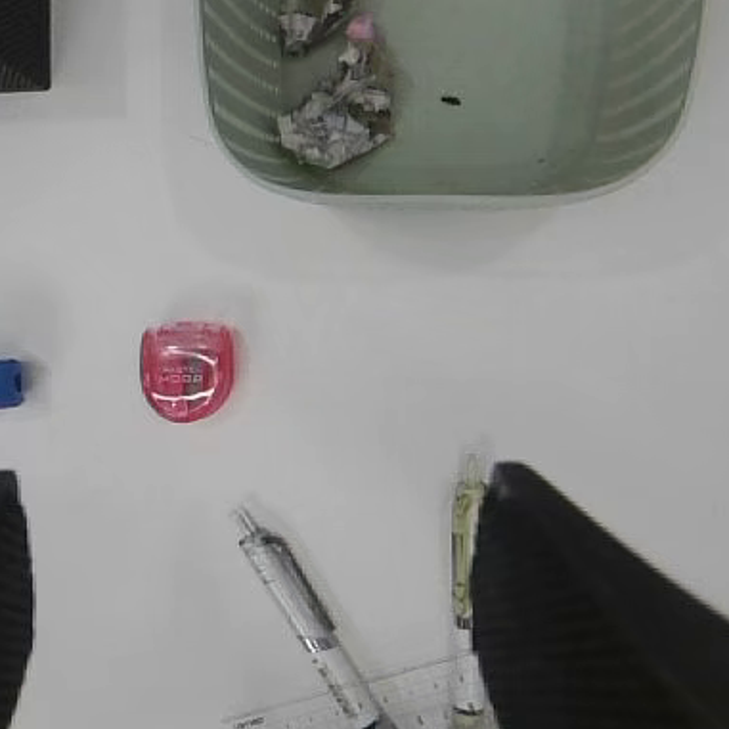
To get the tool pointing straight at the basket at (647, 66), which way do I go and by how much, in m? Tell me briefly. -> It needs 0.142 meters right and 0.011 meters up.
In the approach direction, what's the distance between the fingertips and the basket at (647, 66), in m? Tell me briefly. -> Close to 0.224 meters.
